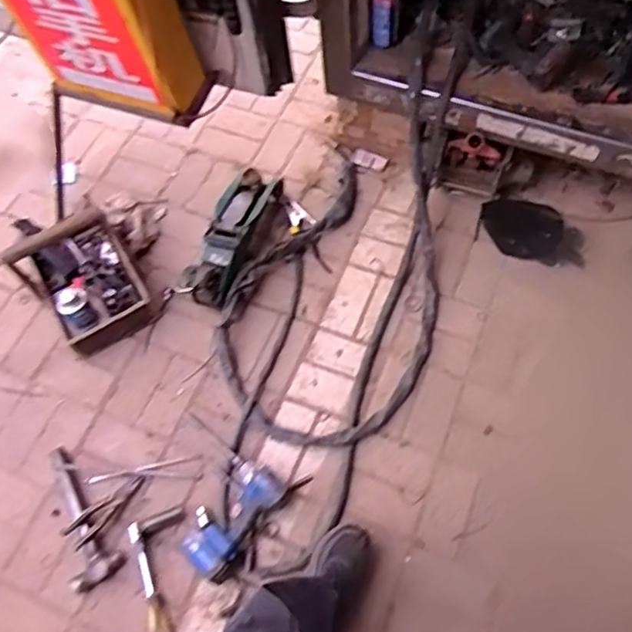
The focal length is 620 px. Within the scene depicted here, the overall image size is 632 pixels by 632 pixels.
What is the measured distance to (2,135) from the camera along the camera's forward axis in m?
1.798

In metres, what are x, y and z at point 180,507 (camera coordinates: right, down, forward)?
(-0.294, 0.415, 1.378)

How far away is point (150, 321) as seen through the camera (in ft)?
5.110

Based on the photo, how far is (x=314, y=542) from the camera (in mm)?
1343

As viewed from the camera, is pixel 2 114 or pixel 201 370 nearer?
pixel 201 370

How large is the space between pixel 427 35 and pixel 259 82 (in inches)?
17.12

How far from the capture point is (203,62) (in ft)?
4.361

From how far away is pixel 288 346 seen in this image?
5.003 ft

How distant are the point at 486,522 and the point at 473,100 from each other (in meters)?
0.979

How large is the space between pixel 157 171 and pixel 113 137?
0.573 ft

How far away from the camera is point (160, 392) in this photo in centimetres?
148.5

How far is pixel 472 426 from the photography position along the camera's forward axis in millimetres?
1435

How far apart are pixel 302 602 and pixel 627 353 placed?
94.6 cm

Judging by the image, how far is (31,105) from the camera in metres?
1.780

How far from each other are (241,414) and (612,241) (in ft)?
3.453

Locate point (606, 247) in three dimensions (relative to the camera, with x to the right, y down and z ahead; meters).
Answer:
(0.762, -0.181, 1.587)

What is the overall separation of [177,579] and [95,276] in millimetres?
739

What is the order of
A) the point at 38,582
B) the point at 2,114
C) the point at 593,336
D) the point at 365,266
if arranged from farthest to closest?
the point at 2,114 > the point at 365,266 > the point at 593,336 > the point at 38,582

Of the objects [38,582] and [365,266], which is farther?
[365,266]

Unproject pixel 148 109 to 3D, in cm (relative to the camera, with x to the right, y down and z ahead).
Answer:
(-38.3, -47.5, 141.8)

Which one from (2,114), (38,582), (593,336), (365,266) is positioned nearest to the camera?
(38,582)

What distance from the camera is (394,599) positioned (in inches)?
51.30
